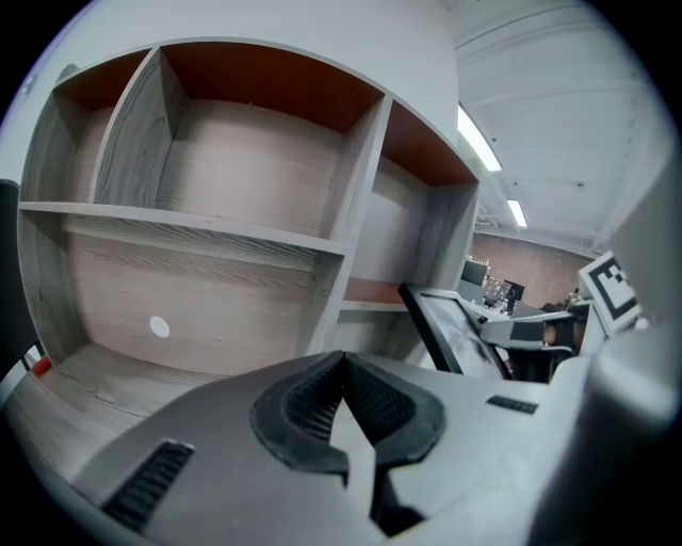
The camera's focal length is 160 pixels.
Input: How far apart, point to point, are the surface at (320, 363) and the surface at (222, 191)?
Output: 28.2 centimetres
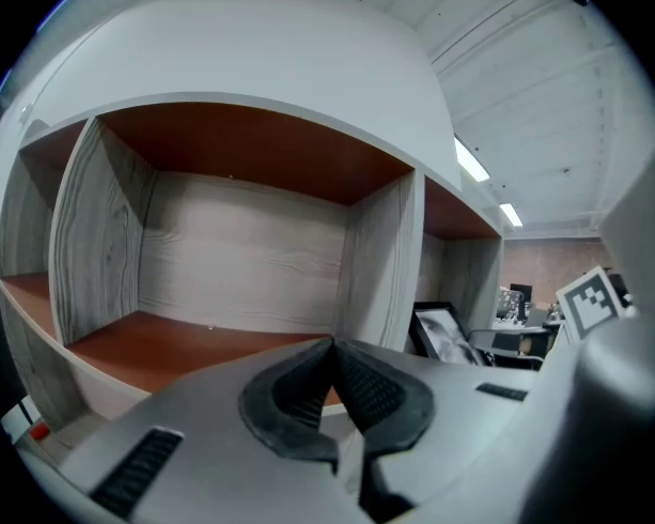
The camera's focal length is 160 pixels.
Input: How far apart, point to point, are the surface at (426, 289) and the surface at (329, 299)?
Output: 21.9 centimetres
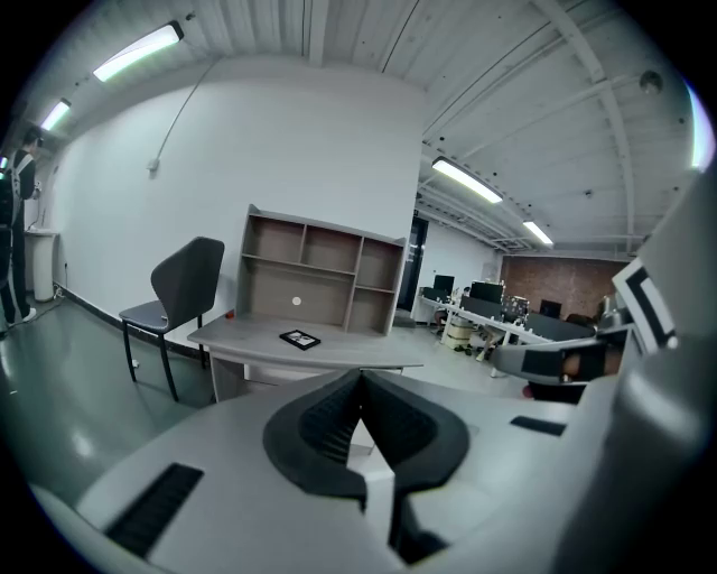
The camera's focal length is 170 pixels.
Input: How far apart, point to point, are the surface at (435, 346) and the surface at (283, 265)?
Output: 298.7 centimetres
